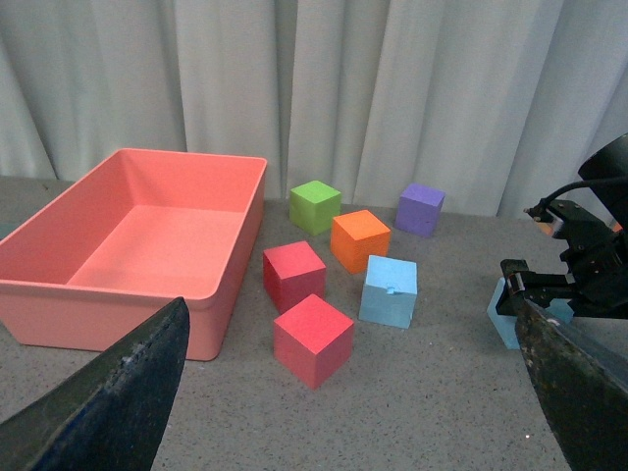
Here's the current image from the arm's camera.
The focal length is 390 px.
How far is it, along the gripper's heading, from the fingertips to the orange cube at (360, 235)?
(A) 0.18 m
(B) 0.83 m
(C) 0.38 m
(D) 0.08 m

(C)

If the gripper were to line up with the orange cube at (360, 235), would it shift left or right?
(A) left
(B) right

(B)

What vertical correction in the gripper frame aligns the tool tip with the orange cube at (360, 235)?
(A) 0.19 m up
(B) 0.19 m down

(B)

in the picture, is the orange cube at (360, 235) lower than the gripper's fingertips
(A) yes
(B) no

(B)

